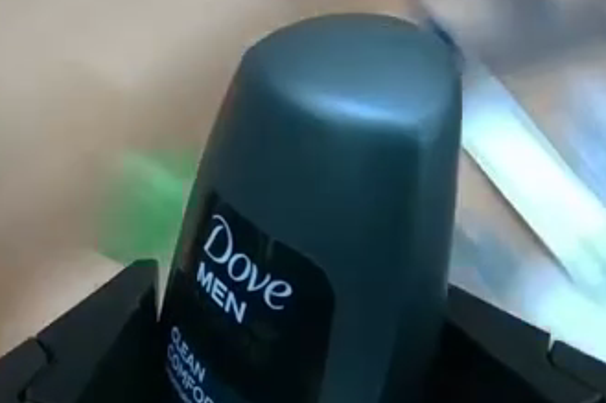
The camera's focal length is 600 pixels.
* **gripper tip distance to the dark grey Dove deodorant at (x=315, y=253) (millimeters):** 43
